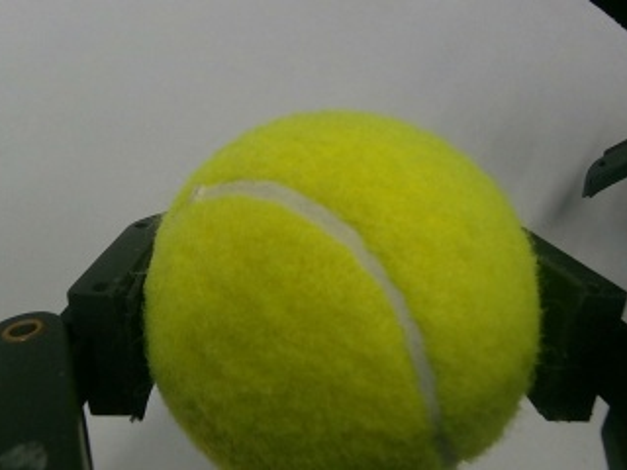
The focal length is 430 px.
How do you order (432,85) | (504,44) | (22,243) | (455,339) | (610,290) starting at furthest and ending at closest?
(504,44)
(432,85)
(22,243)
(610,290)
(455,339)

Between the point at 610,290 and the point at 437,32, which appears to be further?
the point at 437,32

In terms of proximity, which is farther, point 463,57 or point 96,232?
point 463,57

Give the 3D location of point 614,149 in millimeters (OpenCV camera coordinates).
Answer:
(150, -43, 226)

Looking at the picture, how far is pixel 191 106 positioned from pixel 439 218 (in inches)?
7.78

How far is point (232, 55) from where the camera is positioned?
0.770 feet

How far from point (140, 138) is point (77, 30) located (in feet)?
0.23

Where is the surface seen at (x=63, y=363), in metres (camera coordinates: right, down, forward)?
(-0.036, 0.018, 0.058)

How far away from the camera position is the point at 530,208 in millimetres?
273

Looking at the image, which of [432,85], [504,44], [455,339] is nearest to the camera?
[455,339]

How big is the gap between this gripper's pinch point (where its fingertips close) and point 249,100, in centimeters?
14.4

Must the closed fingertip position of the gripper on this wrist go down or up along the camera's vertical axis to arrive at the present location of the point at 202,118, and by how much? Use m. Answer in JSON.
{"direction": "up", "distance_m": 0.063}

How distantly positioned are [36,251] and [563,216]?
0.30 m

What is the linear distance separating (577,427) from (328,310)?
0.25m

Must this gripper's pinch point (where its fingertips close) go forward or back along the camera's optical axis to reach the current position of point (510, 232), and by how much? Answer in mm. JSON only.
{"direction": "back", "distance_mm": 57}

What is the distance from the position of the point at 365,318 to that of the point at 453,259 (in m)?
0.01

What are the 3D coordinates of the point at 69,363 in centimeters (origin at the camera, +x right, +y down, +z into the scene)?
(-3.5, 1.9, 5.9)

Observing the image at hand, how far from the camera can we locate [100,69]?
205 millimetres

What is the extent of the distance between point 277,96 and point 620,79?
0.28 meters

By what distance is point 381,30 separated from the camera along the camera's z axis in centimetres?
27.9

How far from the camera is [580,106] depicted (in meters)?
0.32

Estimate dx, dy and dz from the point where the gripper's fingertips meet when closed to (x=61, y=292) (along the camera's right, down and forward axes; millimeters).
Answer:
(-105, 22, 57)

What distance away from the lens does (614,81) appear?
0.34 meters

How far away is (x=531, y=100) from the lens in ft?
1.00

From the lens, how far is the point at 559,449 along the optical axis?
0.22 meters

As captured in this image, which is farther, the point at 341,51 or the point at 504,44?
the point at 504,44

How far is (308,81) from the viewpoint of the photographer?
0.25 m
